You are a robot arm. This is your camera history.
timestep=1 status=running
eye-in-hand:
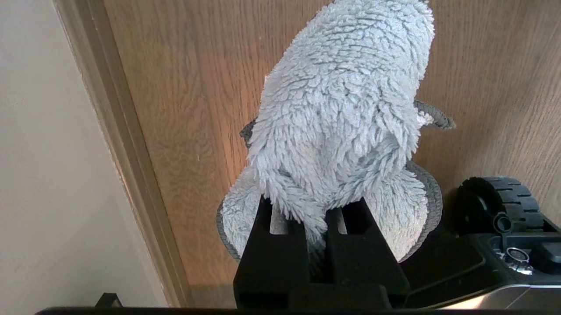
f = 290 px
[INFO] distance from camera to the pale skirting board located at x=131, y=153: 448mm
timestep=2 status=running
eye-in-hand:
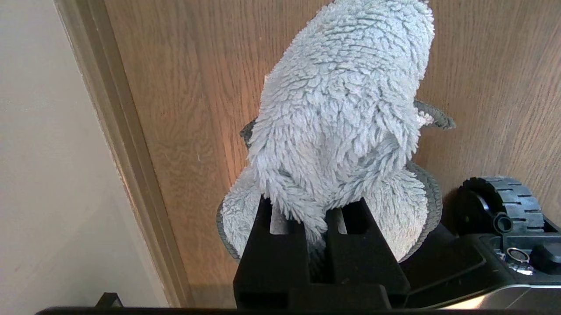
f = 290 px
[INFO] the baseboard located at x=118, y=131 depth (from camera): 418mm
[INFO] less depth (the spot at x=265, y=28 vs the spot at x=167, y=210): the spot at x=265, y=28
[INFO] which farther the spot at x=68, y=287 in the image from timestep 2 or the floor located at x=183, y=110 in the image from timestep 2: the floor located at x=183, y=110 in the image from timestep 2
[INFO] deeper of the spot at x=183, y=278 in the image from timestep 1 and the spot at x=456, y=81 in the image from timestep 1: the spot at x=183, y=278 in the image from timestep 1
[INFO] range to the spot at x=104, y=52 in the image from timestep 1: 390mm
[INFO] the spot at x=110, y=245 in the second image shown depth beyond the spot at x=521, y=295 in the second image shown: 132mm
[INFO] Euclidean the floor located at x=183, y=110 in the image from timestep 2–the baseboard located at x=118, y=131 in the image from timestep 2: 101mm
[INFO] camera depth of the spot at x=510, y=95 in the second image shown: 447mm
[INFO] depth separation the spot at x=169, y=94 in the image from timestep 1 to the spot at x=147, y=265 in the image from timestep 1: 83mm
